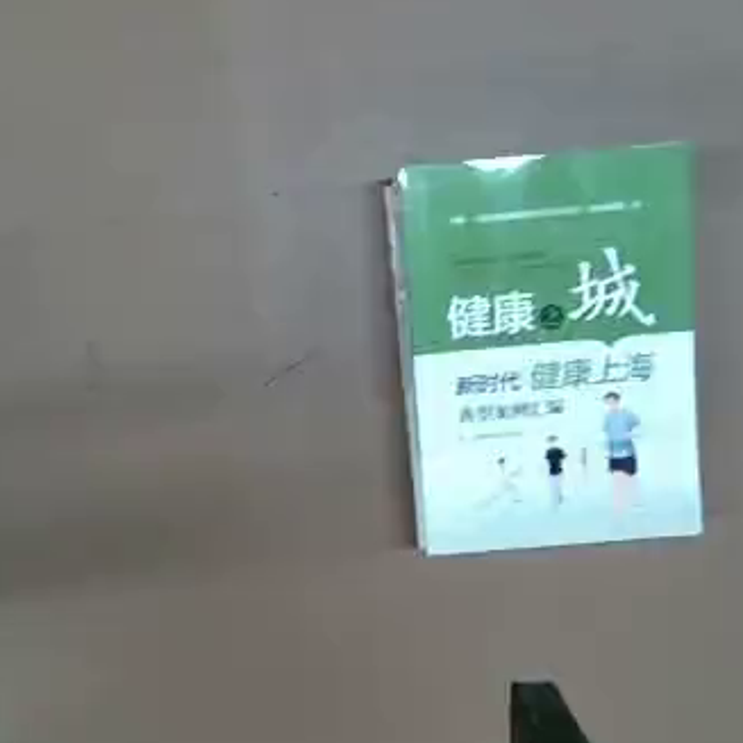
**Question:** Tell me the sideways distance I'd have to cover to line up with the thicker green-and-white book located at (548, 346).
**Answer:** 0.15 metres to the right

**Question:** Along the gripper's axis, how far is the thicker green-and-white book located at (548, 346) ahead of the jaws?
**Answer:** 0.39 metres

